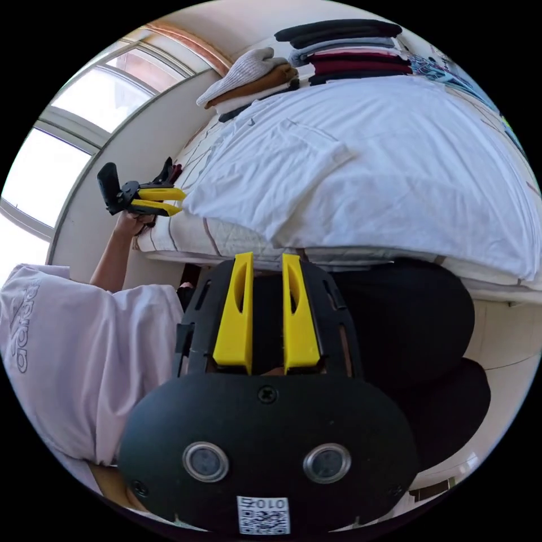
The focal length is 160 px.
the point at (x=168, y=161) rearward offset from the point at (x=334, y=405):
39.6 cm.
the point at (x=345, y=250) or the point at (x=253, y=144) farther away:
The point at (x=253, y=144).
farther from lens, the point at (x=182, y=256) or the point at (x=361, y=212):
The point at (x=182, y=256).
viewer distance to the point at (x=230, y=160):
24.9 cm.
distance the point at (x=253, y=144) to the point at (x=334, y=405):
34.3 cm.
